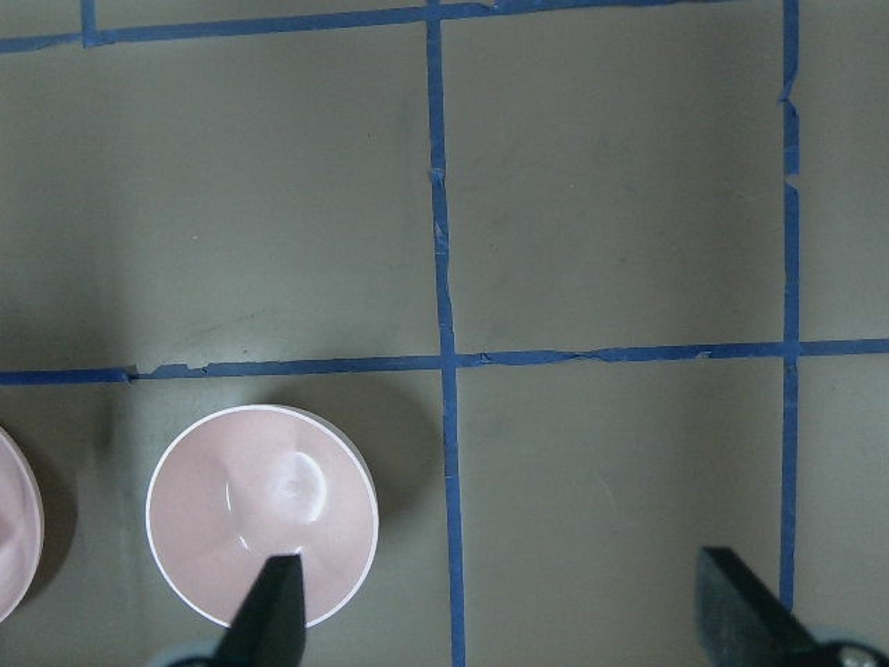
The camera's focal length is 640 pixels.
Operator: How far forward until the jaws are level with the bowl seen at (257, 482)?
(A) 60.9 cm (B) 30.3 cm
Robot: (B)
Operator: lateral delta fingertips to the bowl seen at (257, 482)
(A) 15.1 cm right (B) 15.1 cm left
Robot: (B)
